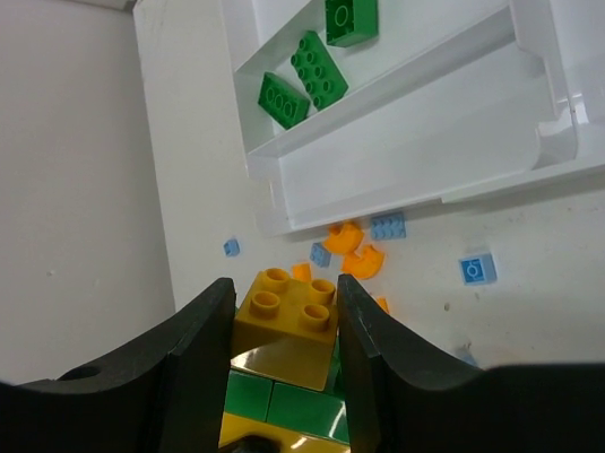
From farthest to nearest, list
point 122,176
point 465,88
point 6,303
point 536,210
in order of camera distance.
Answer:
point 122,176 > point 6,303 > point 465,88 > point 536,210

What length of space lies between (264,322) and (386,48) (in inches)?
9.29

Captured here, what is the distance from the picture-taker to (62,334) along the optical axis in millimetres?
690

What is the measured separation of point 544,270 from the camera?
236 mm

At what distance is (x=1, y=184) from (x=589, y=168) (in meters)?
0.752

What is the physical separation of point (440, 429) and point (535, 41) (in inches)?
8.28

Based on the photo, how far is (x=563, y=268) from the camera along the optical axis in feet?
0.748

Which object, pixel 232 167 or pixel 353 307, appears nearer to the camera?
pixel 353 307

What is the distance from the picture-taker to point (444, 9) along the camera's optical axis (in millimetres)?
263

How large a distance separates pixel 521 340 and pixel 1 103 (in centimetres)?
77.1

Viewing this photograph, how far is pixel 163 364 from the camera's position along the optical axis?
77 mm

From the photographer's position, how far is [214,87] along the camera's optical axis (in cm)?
52.7

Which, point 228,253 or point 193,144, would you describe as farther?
point 193,144

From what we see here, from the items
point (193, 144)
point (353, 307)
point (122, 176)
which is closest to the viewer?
point (353, 307)

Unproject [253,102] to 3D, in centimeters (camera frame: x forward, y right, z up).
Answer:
(41.8, -4.6, 11.7)

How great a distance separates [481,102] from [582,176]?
0.068 metres

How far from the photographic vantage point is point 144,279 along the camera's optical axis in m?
0.775

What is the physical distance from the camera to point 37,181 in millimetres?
696

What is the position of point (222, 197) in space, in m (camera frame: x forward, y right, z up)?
(0.540, -0.097, 0.036)

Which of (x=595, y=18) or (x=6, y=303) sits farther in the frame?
(x=6, y=303)

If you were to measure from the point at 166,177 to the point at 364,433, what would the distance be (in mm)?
658

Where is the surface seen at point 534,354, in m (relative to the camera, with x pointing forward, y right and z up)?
(0.246, 0.128, -0.071)

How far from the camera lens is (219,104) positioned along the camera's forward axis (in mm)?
520
